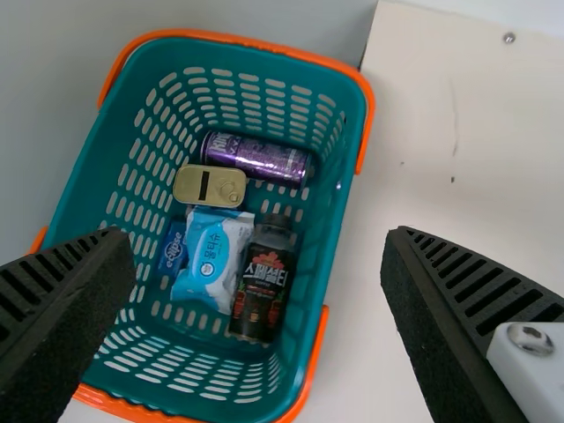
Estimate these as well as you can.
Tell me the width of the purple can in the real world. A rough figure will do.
Approx. 54 mm.

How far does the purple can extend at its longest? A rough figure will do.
Approx. 154 mm.

